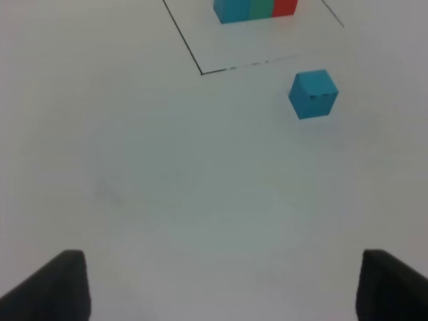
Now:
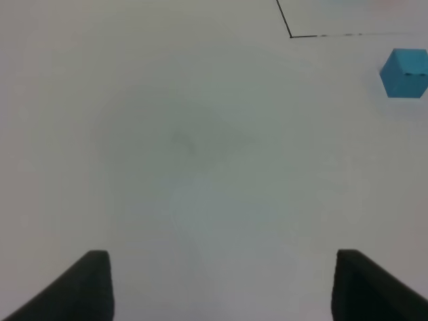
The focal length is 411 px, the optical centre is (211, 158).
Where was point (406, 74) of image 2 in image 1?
[310, 96]
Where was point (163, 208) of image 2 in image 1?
[95, 270]
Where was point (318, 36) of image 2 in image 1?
[227, 69]
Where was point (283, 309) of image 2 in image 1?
out of view
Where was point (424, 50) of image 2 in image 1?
[324, 70]
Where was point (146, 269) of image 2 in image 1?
out of view
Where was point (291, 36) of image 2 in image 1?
[202, 73]
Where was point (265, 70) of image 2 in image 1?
[182, 110]
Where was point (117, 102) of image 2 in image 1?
[34, 166]
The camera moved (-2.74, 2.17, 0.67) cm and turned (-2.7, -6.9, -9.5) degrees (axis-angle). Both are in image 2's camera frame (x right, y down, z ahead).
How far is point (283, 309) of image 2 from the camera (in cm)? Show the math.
Match in image 1: out of view, so can't triangulate
Depth: about 34.0 cm
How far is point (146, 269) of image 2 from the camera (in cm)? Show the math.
Match in image 1: out of view, so can't triangulate
Depth: about 35.1 cm
